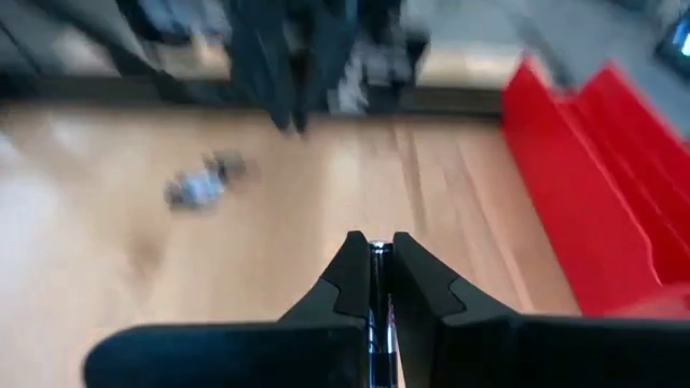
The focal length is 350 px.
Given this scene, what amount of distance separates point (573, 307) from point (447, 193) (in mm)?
157

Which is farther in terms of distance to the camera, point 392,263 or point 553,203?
point 553,203

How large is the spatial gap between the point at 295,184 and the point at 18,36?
17.25 inches

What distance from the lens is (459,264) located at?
0.33 meters

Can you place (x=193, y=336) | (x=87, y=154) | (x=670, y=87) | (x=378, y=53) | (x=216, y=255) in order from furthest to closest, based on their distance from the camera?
1. (x=670, y=87)
2. (x=87, y=154)
3. (x=216, y=255)
4. (x=378, y=53)
5. (x=193, y=336)

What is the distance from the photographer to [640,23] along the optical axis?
2.79 meters

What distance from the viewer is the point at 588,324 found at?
3.5 centimetres

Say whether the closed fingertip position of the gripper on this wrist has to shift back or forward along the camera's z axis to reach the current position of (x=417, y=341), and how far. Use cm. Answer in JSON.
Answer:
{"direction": "back", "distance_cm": 3.8}

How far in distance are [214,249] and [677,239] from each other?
1.366 ft

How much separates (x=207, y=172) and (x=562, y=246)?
1.197ft

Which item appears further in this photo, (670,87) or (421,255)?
(670,87)

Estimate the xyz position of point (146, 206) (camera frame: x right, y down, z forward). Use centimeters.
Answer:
(-19.4, 1.1, 34.0)

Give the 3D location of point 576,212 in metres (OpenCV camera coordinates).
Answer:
(0.211, 0.016, 0.315)

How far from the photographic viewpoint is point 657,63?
2.42 m

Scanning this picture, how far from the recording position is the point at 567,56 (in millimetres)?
2353

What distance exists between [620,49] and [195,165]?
10.531ft

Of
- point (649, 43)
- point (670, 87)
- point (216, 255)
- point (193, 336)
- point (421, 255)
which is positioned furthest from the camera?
point (649, 43)

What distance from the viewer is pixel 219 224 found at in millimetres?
335

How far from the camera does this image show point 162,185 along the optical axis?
35.7 centimetres

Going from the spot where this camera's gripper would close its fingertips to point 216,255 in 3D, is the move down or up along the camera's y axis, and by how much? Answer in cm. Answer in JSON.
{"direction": "down", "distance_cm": 3.7}

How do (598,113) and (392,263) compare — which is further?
(598,113)

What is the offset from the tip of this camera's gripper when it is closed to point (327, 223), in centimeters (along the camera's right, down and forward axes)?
(-2.7, 1.0, 23.8)

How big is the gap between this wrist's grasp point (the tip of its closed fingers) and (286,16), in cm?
15.4

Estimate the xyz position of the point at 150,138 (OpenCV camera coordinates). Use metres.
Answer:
(-0.221, -0.065, 0.396)

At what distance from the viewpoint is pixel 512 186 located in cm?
39.8

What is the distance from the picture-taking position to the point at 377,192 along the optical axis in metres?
0.38

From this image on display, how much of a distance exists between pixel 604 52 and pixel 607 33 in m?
0.33
